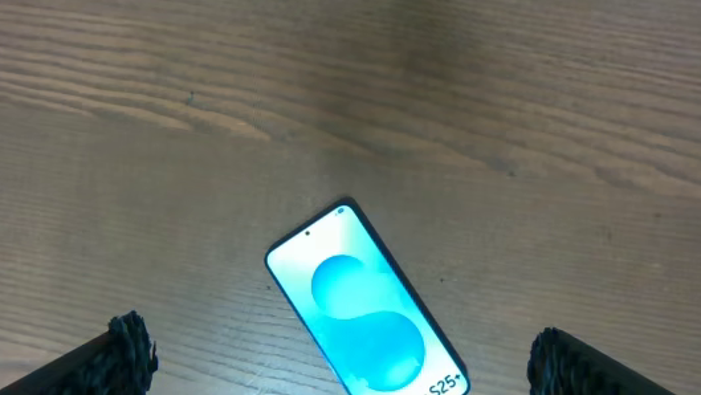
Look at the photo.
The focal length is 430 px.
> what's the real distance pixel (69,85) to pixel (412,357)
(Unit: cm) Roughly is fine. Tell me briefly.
~33 cm
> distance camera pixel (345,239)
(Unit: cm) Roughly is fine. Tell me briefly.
Somewhere near 30 cm.
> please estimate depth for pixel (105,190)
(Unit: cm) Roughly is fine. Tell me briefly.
Roughly 31 cm.
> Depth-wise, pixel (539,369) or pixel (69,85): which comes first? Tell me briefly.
Pretty sure it's pixel (539,369).
